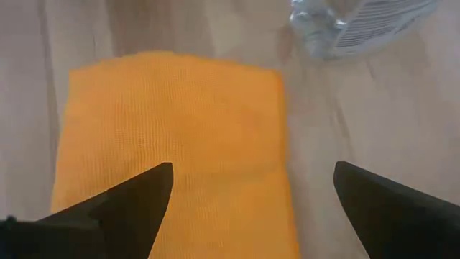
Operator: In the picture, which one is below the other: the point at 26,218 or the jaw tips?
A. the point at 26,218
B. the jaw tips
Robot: A.
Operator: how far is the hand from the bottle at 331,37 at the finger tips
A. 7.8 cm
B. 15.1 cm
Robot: B.
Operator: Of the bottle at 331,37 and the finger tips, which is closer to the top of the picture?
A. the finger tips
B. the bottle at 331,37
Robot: B.
